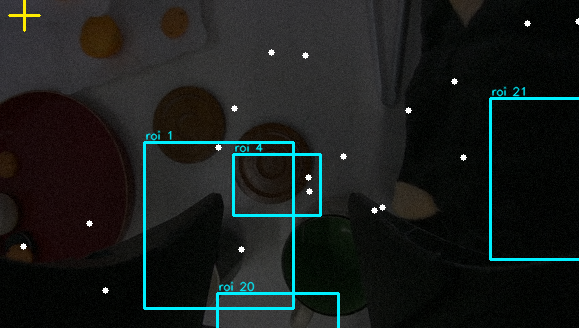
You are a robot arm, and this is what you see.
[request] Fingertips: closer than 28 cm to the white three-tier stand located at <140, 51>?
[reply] No.
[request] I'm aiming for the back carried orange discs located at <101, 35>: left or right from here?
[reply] Left.
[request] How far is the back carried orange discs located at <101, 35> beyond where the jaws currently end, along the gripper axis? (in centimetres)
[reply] ~32.3 cm.
